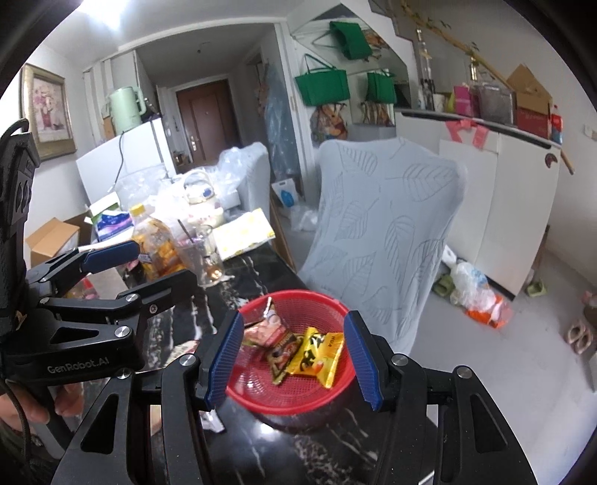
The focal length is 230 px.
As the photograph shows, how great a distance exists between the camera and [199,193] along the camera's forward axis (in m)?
0.555

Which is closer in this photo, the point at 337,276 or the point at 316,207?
the point at 337,276

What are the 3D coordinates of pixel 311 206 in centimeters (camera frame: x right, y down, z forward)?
(16.2, -45.0, 208.5)

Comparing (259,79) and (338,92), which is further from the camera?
(259,79)

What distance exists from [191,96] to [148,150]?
3.038m

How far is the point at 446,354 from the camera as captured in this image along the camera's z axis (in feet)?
2.894

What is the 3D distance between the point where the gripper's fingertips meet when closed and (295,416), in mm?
184

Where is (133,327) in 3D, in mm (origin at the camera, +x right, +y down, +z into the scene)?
(-72, 32, 81)

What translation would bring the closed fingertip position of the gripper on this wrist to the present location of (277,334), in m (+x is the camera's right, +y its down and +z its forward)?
(-0.021, 0.063, 0.145)

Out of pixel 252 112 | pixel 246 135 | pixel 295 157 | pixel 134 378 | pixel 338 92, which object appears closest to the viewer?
pixel 134 378

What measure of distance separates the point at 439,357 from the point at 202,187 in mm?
1221

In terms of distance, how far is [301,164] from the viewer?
199.1 cm

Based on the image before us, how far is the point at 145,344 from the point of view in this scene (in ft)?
1.122

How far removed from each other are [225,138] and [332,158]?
11.730 feet

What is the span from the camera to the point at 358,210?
572 mm

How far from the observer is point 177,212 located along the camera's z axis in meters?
0.572

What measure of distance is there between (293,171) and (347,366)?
2159 mm

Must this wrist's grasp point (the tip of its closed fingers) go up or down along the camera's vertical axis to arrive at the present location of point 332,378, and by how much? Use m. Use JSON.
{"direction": "down", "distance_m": 0.105}

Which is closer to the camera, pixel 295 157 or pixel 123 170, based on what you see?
pixel 123 170

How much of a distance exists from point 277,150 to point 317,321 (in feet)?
7.039

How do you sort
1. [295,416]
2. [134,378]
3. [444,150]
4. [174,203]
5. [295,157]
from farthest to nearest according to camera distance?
[295,157], [444,150], [174,203], [295,416], [134,378]

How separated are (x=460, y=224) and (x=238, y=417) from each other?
60.76 inches

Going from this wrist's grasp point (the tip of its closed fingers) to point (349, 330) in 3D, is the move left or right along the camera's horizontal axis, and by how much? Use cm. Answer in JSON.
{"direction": "right", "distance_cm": 2.7}

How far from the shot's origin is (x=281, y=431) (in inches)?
8.31

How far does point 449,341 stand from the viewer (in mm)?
932

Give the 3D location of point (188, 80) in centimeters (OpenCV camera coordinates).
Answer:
(-165.4, -273.7, 254.6)

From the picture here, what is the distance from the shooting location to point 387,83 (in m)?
1.711
